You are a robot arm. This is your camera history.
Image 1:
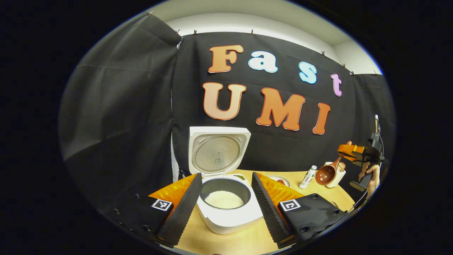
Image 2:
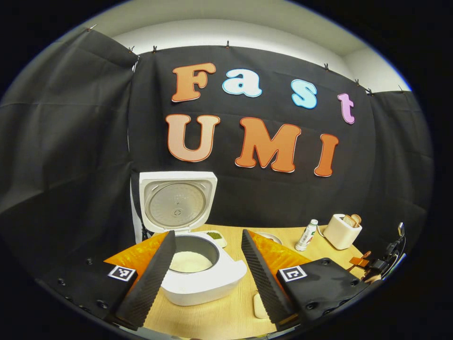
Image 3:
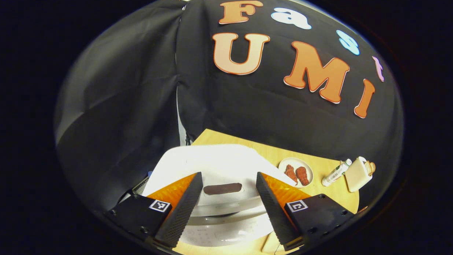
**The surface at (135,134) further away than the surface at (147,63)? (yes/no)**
yes

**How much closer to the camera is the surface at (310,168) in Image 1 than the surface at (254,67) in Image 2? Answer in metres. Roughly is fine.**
0.20

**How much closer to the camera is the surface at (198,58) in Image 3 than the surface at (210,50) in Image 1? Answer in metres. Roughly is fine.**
0.12

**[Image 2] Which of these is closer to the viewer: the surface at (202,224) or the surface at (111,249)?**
surface at (202,224)

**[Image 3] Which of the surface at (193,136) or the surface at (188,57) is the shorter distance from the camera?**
surface at (188,57)

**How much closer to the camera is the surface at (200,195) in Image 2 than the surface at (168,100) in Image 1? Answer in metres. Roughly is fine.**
0.35

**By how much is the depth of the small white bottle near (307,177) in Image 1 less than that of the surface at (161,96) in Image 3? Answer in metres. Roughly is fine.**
0.15

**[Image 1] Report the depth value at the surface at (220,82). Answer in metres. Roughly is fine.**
0.77

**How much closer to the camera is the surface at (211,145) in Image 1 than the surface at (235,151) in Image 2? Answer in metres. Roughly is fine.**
0.44

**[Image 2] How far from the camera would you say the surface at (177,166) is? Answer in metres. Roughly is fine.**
0.88

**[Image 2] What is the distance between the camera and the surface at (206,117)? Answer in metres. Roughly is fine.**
0.79

